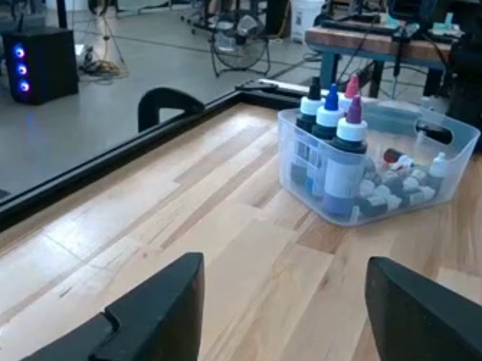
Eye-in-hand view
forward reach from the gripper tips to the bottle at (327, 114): 37 centimetres
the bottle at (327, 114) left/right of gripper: Right
